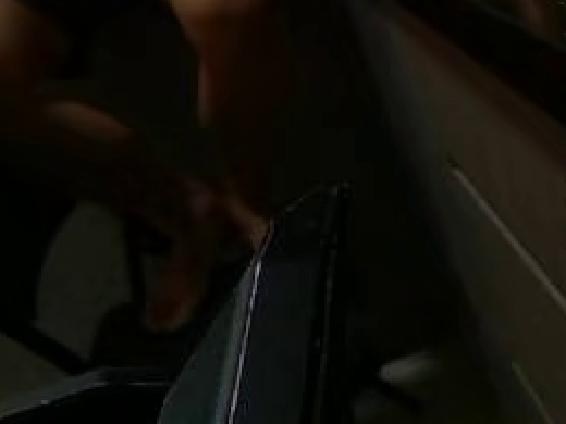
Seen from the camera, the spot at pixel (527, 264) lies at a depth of 661 millimetres.
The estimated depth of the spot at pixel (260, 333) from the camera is 81 millimetres.
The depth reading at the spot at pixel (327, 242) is 94 millimetres.
